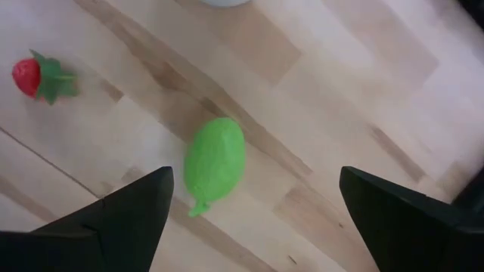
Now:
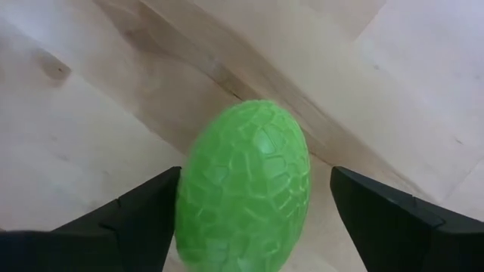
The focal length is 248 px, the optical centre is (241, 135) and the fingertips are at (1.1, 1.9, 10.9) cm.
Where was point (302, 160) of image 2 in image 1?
[242, 144]
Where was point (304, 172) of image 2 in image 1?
[243, 150]
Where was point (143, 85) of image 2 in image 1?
[163, 104]
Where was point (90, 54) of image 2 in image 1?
[134, 86]
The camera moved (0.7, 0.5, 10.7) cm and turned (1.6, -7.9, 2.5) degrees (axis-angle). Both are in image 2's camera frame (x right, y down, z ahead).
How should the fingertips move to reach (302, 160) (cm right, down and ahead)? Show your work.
Same point in image 1: (242, 144)
Lens distortion: small
Corrected for the turn = (242, 144) rotated by (-1.6, 7.9, -2.5) degrees = (277, 150)
Disparity in x = 277 - 302 = -25 px
Pixels from centre = 277 - 241 = 36 px
Depth = (focal length * move right - pixels from centre * move ahead) / disparity = (248 * 0.7 - 36 * 10.7) / (-25) = (173.6 - 385.2) / (-25) = -211.6 / (-25) = 8.5 cm
Right of the camera = (x - centre x) * depth / focal length = (302 - 241) * 8.5 / 248 = 2.1 cm
Down from the camera = (y - centre y) * depth / focal length = (160 - 135) * 8.5 / 248 = 0.9 cm
Offset = (right, down, depth) - fingertips = (2.1, 0.9, 8.5) - (1.1, 1.9, 10.9) = (1.0, -1.0, -2.4) cm
Is that point where the fingertips would close? no
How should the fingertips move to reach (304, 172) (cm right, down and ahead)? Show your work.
Same point in image 1: (243, 150)
Lens distortion: small
Corrected for the turn = (243, 150) rotated by (-1.6, 7.9, -2.5) degrees = (278, 156)
Disparity in x = 278 - 304 = -26 px
Pixels from centre = 278 - 241 = 37 px
Depth = (focal length * move right - pixels from centre * move ahead) / disparity = (248 * 0.7 - 37 * 10.7) / (-26) = (173.6 - 395.9) / (-26) = -222.3 / (-26) = 8.6 cm
Right of the camera = (x - centre x) * depth / focal length = (304 - 241) * 8.6 / 248 = 2.2 cm
Down from the camera = (y - centre y) * depth / focal length = (172 - 135) * 8.6 / 248 = 1.3 cm
Offset = (right, down, depth) - fingertips = (2.2, 1.3, 8.6) - (1.1, 1.9, 10.9) = (1.1, -0.6, -2.3) cm
Is that point where the fingertips would close? maybe
